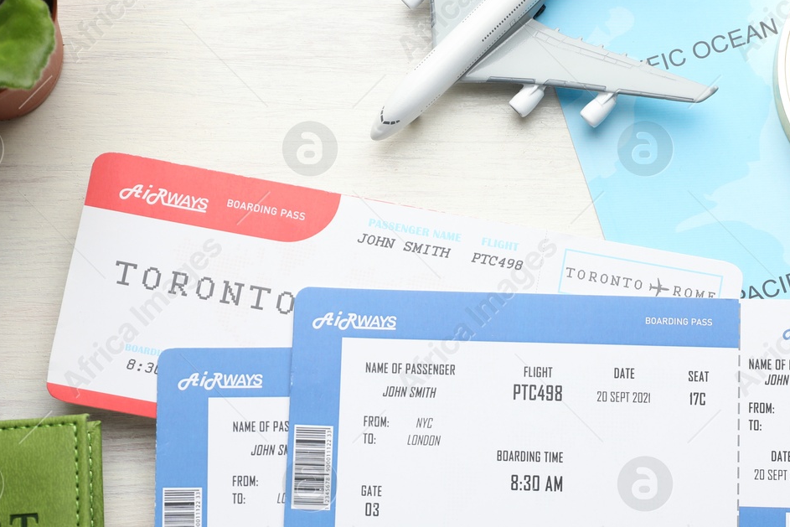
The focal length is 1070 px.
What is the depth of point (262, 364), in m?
0.279
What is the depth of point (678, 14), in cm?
29.0
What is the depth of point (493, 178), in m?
0.290
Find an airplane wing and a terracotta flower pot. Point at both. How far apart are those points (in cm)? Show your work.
Airplane wing: at (578, 67), depth ≈ 28.5 cm
Terracotta flower pot: at (12, 95), depth ≈ 27.3 cm
Difference in the image plane ≈ 14.5 cm
Depth difference = 28.5 - 27.3 = 1.2 cm
Distance = sqrt(difference in the image plane^2 + depth difference^2) = sqrt(14.5^2 + 1.2^2) = 14.5 cm
